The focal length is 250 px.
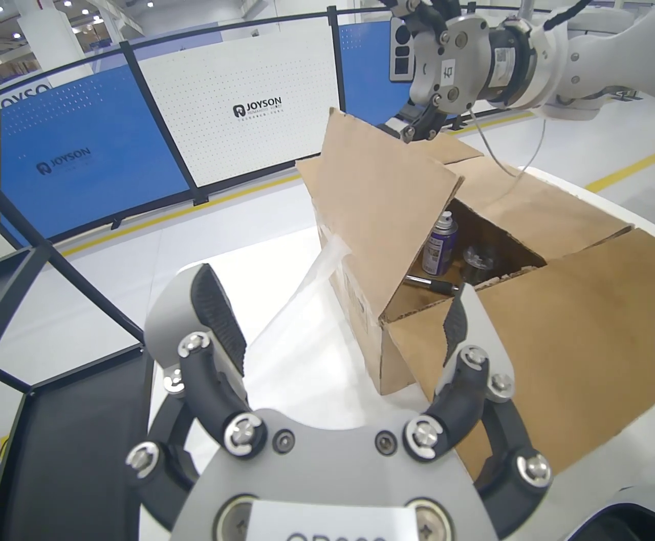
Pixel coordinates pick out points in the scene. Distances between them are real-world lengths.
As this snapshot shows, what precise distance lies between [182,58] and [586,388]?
93.98 inches

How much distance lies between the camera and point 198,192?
6.826 ft

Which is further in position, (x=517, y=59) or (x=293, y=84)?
(x=293, y=84)

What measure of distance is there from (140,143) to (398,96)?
2224 millimetres

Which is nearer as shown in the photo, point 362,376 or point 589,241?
point 589,241

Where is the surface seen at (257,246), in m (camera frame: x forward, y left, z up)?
(0.556, 0.173, 0.056)

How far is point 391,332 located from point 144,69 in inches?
91.32

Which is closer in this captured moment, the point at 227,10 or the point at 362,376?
the point at 362,376

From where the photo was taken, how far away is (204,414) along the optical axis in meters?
0.062

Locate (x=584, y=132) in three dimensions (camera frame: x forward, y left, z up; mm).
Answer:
(2360, -2687, 1488)

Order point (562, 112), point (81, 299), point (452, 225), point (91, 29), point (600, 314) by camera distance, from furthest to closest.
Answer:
point (91, 29) → point (81, 299) → point (452, 225) → point (562, 112) → point (600, 314)

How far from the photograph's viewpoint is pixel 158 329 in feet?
0.249

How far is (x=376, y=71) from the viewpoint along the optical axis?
2061mm

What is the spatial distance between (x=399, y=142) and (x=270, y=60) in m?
2.220

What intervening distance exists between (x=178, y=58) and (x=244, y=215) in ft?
3.699

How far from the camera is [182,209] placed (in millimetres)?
2043

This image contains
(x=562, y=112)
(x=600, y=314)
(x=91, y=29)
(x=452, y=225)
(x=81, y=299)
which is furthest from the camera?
(x=91, y=29)

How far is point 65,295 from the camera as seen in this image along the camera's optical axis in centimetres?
142.0

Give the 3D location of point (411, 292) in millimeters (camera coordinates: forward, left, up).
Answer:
(406, -128, -36)

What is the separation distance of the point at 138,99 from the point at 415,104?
2.204m

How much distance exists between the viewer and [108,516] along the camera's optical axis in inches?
15.01

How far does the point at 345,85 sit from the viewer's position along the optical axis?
2051 millimetres

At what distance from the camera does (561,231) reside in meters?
0.252
